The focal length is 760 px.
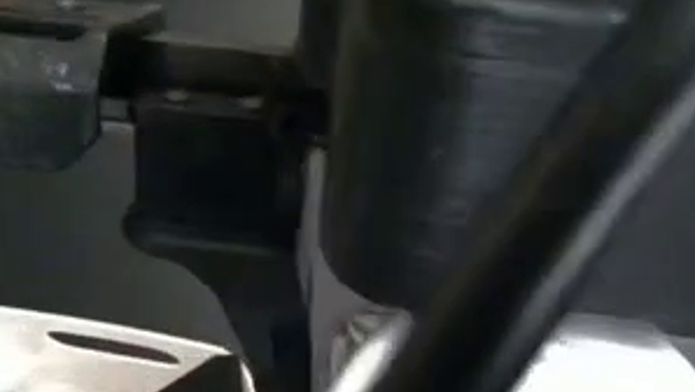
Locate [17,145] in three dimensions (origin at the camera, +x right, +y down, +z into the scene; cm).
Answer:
(-4.2, -0.6, 9.8)

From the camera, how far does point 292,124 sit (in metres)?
0.106

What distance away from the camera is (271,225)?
4.26 inches

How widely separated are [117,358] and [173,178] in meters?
0.232

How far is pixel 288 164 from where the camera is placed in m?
0.106

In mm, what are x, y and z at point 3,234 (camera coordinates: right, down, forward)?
(-185, 21, 413)

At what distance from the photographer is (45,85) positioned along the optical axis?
0.095 meters

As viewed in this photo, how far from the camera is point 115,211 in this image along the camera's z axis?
0.416 metres

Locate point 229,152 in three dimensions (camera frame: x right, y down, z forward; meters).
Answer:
(-0.016, -0.006, 0.106)

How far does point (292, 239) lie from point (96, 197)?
338mm

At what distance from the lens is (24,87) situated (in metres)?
0.095

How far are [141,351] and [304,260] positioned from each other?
0.215 meters

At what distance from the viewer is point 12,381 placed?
13.03 inches

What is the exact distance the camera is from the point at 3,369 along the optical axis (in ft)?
1.052

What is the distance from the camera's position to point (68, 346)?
0.314 metres
